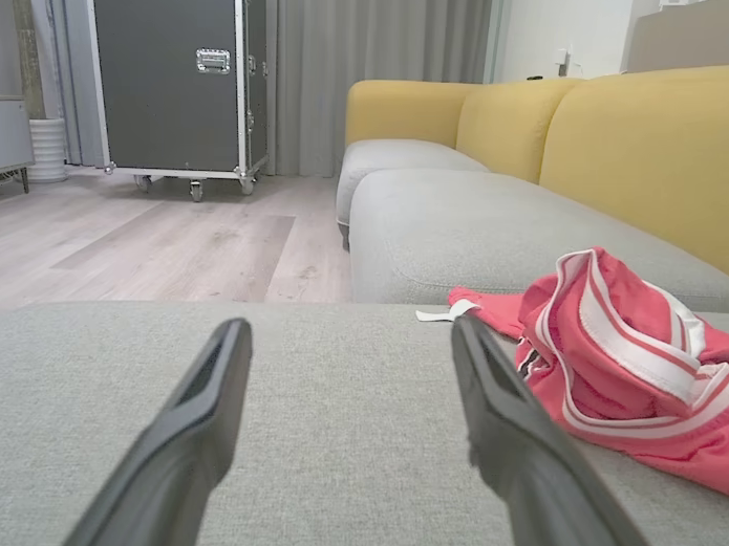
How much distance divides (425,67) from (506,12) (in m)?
0.646

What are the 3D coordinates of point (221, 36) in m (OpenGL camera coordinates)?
(-0.692, 1.151, -2.496)

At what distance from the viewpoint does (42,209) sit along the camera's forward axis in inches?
94.92

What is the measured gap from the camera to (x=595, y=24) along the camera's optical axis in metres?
2.103

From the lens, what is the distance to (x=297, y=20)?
3.566 m

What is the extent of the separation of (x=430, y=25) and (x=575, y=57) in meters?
1.635

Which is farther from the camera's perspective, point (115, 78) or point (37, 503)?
point (115, 78)

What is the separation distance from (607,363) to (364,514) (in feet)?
0.488

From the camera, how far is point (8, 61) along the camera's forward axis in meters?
3.012

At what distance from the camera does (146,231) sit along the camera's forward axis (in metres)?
2.132

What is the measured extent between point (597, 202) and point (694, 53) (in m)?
0.604

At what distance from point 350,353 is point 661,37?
181.9cm

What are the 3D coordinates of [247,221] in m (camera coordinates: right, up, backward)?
(-0.554, 0.242, -2.417)

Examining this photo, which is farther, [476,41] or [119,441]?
[476,41]

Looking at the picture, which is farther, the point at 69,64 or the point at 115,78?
the point at 69,64

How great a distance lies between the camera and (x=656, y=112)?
1.145 metres

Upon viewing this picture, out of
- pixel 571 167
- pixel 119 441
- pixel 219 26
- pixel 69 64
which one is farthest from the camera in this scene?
pixel 69 64

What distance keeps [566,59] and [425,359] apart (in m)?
2.371

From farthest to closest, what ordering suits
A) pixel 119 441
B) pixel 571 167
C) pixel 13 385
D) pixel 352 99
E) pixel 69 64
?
1. pixel 69 64
2. pixel 352 99
3. pixel 571 167
4. pixel 13 385
5. pixel 119 441

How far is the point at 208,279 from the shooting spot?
5.387ft

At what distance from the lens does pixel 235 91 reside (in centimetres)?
258.2

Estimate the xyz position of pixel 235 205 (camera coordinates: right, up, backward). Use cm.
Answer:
(-68.4, 35.5, -271.5)

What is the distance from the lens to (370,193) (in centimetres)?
139.7
